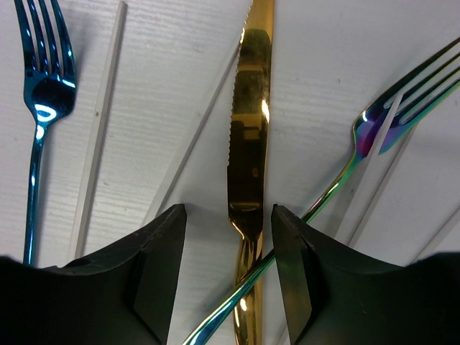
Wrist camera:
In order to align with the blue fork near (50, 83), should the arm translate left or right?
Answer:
left
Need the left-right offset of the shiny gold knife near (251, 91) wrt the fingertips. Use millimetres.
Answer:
right: 11mm
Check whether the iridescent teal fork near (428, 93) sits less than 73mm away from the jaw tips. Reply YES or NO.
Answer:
NO
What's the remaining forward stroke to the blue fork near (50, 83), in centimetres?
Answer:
3.4cm
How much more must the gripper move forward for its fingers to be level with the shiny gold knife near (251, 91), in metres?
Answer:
0.032m
